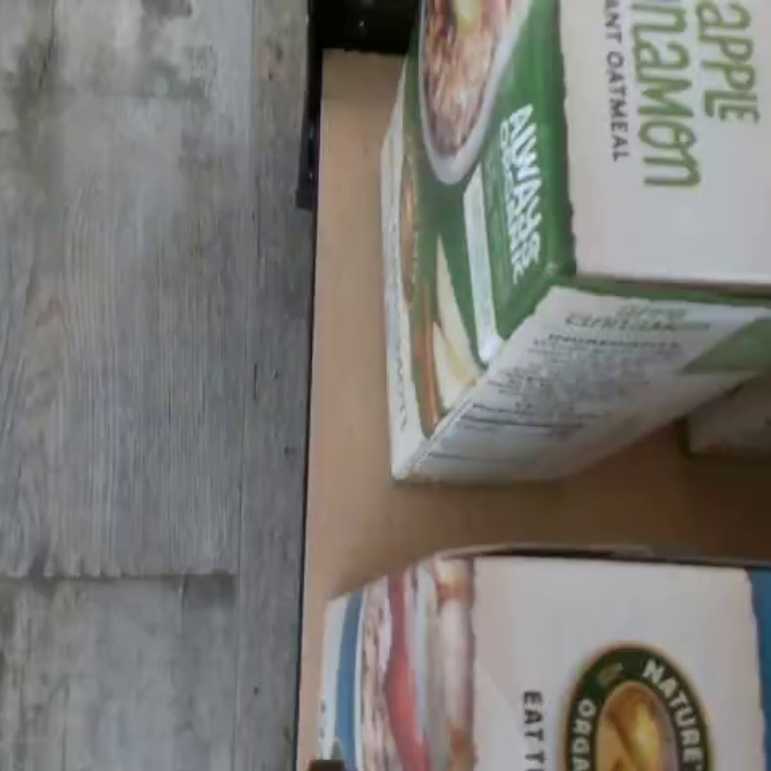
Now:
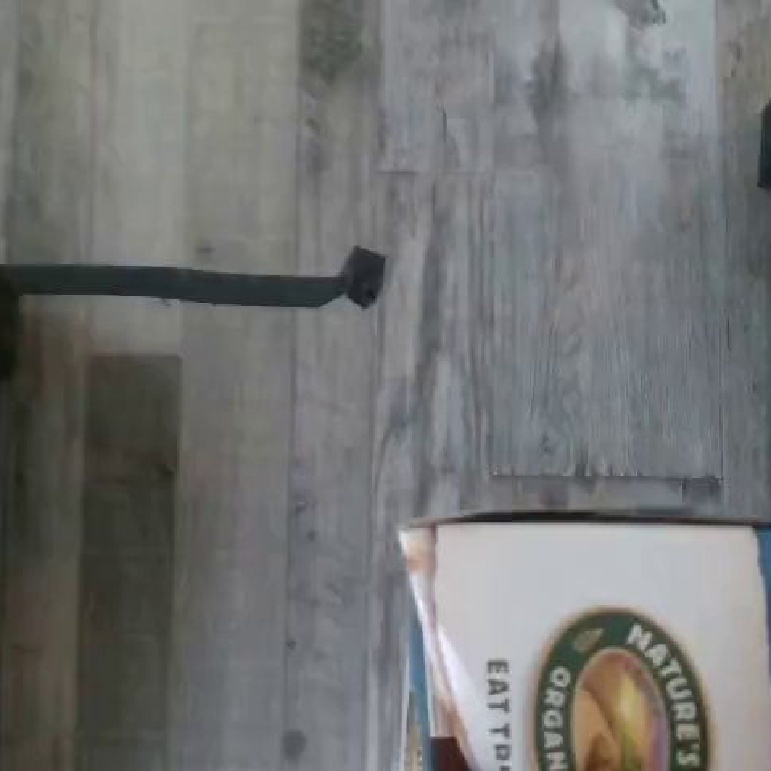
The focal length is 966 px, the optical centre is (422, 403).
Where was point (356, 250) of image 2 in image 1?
out of view
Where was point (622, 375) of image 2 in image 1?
[108, 437]
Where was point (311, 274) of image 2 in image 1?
out of view
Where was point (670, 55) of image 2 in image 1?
[194, 52]
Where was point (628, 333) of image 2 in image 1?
[121, 382]
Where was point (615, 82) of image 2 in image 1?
[124, 79]
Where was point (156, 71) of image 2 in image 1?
out of view
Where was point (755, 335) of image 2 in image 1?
[290, 386]
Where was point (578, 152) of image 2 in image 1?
[69, 155]
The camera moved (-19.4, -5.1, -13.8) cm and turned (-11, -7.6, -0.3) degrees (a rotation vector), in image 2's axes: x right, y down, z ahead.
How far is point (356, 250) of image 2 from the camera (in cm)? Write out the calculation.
Same point in image 1: out of view, so can't triangulate
Estimated depth ≈ 57.4 cm
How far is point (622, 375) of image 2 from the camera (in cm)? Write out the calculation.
Same point in image 1: (108, 437)
Lens distortion: small
Without the rotation = (108, 437) rotated by (11, 7.6, 0.3) degrees = (242, 251)
Shift in x = 242 - 622 = -380 px
Pixels from centre = 242 - 422 = -180 px
Depth = (focal length · move right - pixels from centre · move ahead) / shift = (966 · (-19.4) - (-180) · (-13.8)) / (-380) = (-18740.4 - 2484) / (-380) = -21224.4 / (-380) = 55.9 cm
